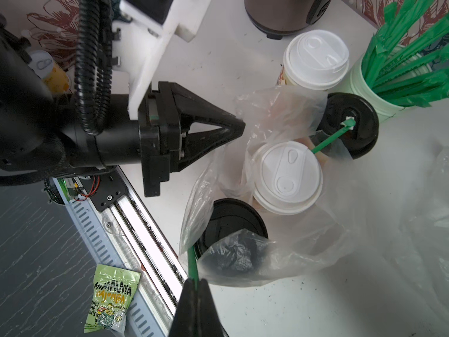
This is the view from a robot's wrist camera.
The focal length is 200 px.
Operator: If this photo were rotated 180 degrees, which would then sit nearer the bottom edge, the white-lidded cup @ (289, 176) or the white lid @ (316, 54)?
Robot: the white lid
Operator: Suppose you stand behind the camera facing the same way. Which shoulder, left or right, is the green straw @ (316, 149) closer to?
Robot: right
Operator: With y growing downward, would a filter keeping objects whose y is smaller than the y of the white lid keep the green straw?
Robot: no
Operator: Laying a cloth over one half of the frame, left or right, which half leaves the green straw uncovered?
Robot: left
